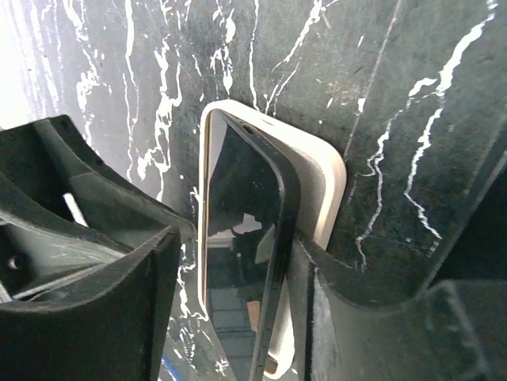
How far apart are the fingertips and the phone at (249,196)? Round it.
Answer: Looks like 2 centimetres.
